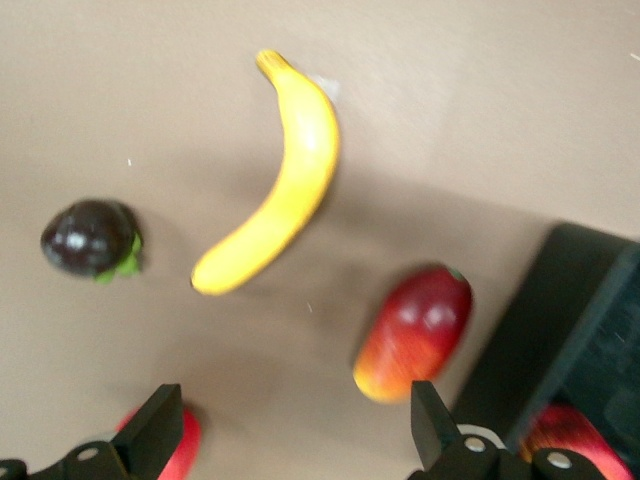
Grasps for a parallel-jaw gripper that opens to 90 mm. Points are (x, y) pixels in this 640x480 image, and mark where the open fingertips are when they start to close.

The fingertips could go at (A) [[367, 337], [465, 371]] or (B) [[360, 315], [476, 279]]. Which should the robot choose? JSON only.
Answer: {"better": "B", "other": "blocked"}

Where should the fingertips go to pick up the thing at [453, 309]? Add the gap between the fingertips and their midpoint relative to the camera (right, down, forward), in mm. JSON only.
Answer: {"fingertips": [[361, 312], [459, 350]], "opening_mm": 82, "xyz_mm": [68, 68, 300]}

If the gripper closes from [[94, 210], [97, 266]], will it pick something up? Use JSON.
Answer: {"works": false, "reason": "too_narrow"}

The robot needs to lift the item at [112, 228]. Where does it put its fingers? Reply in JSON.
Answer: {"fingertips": [[69, 191], [121, 287]]}

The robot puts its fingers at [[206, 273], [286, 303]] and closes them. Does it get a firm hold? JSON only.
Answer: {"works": false, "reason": "finger_hits_object"}

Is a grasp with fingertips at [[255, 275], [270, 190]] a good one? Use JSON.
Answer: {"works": false, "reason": "finger_hits_object"}

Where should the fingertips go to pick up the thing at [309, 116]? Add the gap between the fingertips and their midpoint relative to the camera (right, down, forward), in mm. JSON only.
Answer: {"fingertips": [[260, 185], [331, 211]], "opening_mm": 58, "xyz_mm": [-21, -35, 297]}

